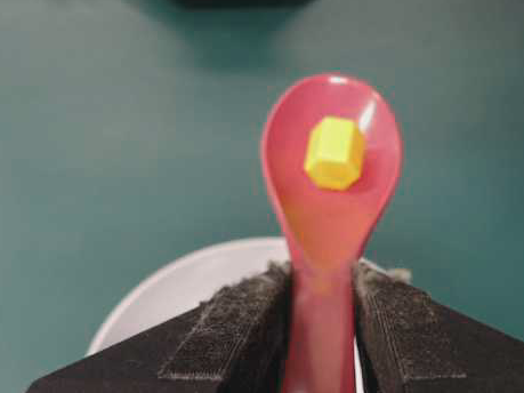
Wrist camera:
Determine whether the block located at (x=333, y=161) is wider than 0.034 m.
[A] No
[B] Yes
A
